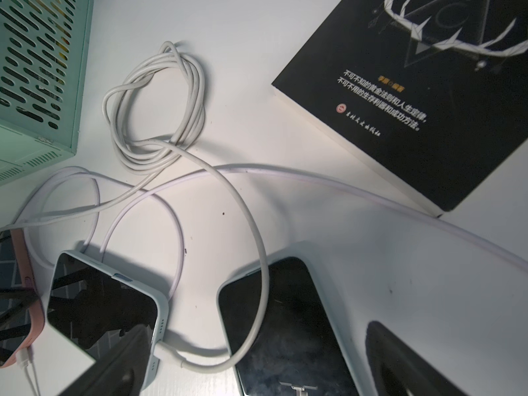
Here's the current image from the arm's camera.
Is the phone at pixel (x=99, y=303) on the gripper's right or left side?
left
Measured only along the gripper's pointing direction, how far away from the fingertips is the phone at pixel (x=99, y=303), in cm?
7.9 centimeters
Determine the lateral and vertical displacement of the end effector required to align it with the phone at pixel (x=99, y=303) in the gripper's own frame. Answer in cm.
left 13.9 centimeters, down 7.6 centimeters
